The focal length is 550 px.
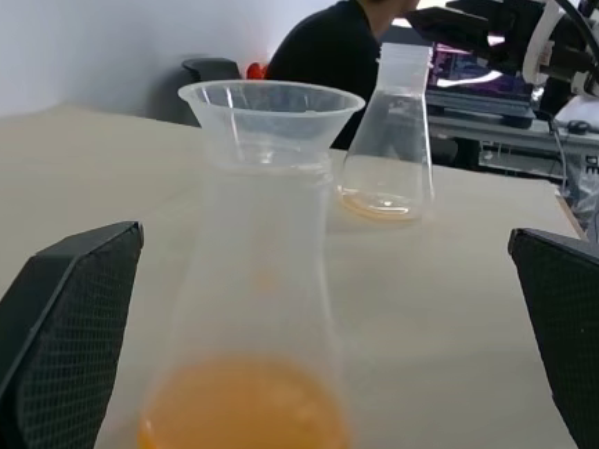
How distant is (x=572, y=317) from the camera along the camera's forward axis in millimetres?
80

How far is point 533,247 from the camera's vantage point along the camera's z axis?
0.09 meters

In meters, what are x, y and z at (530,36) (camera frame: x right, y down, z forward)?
(0.166, -0.136, 0.390)

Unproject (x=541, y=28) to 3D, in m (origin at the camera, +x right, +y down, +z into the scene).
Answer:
(0.170, -0.139, 0.380)

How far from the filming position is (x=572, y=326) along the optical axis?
0.08 metres

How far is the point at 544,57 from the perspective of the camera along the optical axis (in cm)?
38.6

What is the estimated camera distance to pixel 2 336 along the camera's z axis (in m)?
0.06

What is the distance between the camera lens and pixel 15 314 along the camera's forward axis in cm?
6.4

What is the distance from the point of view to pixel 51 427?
64 millimetres

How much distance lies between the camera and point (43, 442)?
0.204ft

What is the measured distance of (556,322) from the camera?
8.5 centimetres

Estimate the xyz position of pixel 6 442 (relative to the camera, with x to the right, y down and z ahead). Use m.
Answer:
(-0.031, 0.023, 0.057)
